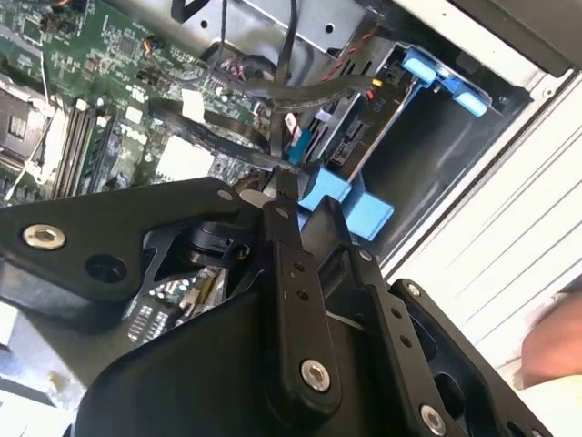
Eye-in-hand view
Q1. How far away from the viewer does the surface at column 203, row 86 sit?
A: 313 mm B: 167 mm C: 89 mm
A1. A

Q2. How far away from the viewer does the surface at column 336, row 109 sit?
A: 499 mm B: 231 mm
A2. B

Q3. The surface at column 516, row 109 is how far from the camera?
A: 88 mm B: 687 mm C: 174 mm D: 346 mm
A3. C

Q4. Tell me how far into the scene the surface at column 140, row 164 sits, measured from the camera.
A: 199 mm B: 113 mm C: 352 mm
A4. C

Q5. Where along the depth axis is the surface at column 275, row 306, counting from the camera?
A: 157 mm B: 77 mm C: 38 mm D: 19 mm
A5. B

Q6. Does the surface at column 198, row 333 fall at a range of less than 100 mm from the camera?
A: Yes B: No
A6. A

